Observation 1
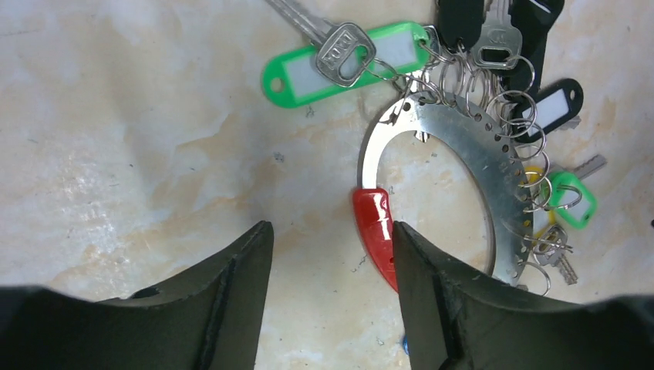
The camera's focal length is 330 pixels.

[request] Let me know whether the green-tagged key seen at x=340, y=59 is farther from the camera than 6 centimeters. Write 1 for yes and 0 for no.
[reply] 1
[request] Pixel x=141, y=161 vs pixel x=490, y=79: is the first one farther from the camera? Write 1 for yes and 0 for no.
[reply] 0
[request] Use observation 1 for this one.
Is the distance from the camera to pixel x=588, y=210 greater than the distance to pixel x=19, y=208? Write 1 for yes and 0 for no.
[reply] 1
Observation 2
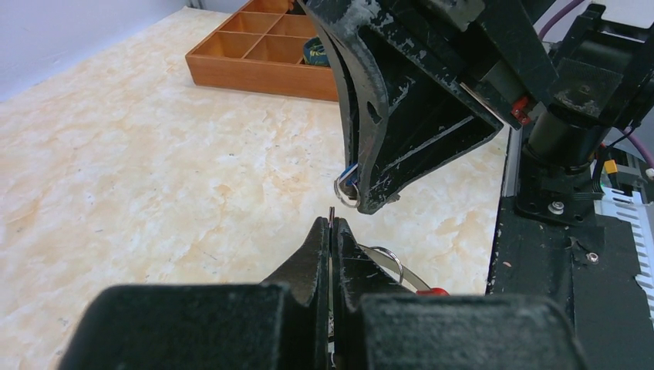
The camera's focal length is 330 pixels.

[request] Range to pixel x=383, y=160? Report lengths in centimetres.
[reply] ~15.1 centimeters
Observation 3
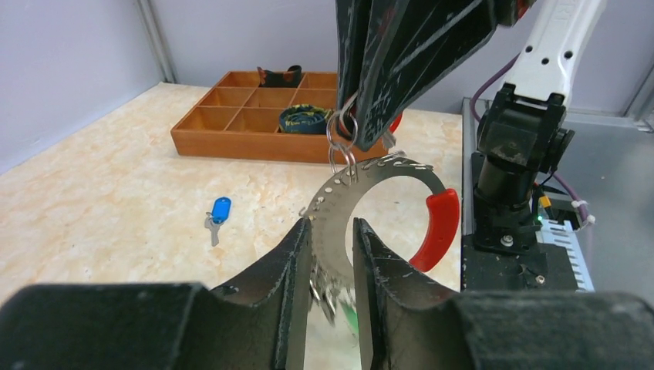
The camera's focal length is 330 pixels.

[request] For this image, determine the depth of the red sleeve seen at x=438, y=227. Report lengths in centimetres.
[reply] ~20.1 centimeters
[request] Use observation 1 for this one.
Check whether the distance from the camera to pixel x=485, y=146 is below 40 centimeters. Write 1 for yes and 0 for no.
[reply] 1
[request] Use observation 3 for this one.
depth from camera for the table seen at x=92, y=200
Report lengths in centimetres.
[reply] ~47.9 centimeters
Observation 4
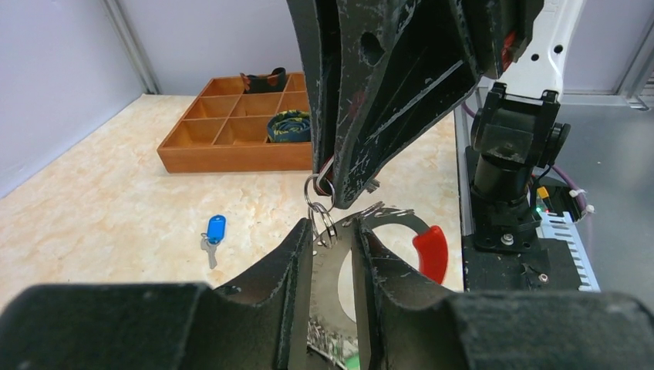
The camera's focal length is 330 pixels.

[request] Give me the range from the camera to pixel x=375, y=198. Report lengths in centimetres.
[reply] ~46.5 centimeters
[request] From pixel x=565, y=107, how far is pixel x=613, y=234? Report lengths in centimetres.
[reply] ~30.6 centimeters
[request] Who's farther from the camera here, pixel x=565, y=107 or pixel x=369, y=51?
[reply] Pixel x=565, y=107
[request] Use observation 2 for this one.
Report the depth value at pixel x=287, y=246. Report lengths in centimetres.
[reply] ~31.6 centimeters
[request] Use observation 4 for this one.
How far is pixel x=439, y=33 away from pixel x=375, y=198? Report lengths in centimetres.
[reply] ~36.1 centimeters
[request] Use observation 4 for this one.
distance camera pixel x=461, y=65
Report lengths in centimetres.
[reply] ~12.2 centimeters
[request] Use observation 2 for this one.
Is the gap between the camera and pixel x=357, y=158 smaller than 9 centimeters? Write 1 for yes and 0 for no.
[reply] 0
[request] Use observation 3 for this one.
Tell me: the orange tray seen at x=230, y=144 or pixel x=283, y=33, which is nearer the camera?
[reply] The orange tray seen at x=230, y=144
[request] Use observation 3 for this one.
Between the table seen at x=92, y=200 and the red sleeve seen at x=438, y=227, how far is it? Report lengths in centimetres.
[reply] ~49.7 centimeters
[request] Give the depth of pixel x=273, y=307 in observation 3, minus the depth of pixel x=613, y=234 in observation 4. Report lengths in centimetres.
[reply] -31.7 centimeters
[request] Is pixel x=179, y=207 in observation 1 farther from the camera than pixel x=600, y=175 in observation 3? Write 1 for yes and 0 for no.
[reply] 0
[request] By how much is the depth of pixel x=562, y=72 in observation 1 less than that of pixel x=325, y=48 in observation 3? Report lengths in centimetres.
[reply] 52.2 centimeters
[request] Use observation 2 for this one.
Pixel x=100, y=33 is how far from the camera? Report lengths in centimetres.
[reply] ~62.6 centimeters
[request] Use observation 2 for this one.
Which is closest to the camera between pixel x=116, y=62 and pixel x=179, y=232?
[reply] Pixel x=179, y=232
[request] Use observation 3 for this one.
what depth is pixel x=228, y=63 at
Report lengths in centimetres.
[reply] ~79.5 centimeters
